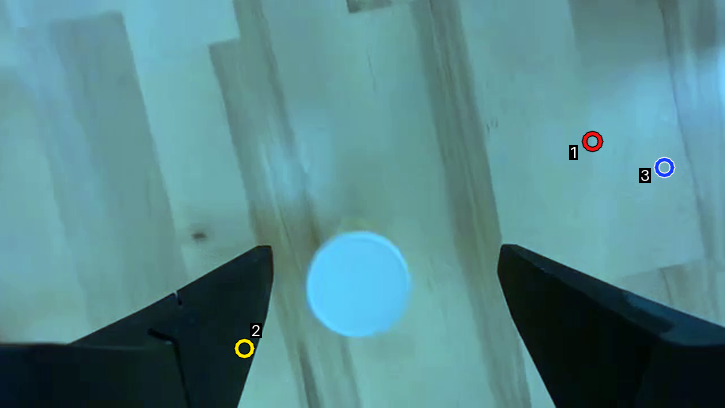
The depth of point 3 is 15.3 centimetres.
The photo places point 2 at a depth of 8.4 centimetres.
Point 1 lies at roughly 15.1 centimetres from the camera.
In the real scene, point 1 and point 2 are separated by 15.1 centimetres, point to point.
